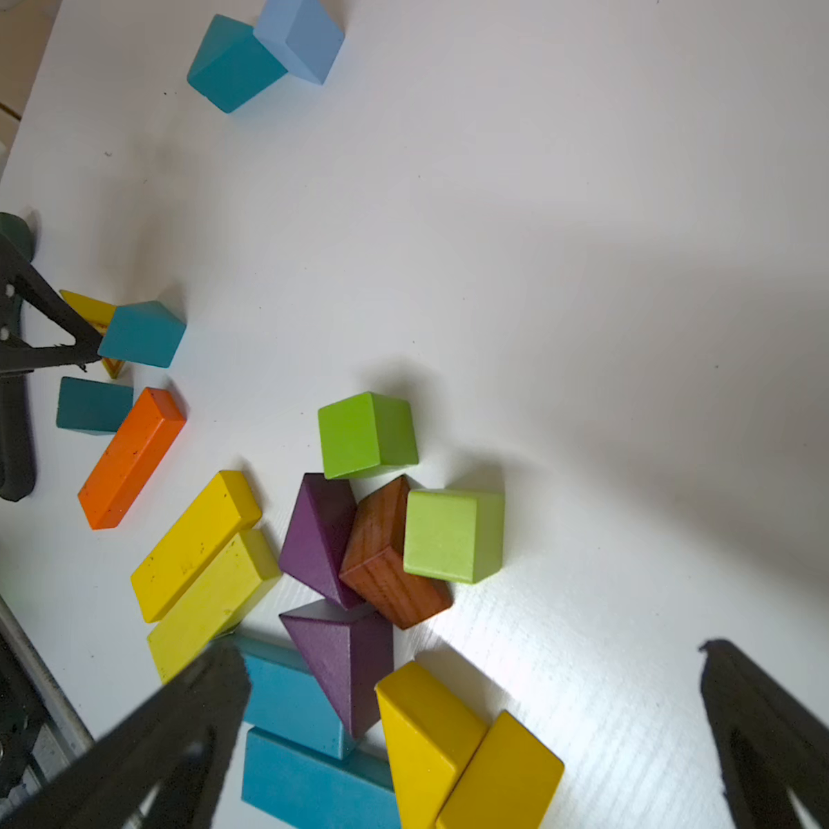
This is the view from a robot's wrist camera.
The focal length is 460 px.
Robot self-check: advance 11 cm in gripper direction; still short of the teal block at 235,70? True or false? True.
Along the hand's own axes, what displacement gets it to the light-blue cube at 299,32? Left 8.6 cm, up 14.4 cm, forward 23.6 cm.
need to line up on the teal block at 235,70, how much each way Left 13.3 cm, up 13.2 cm.
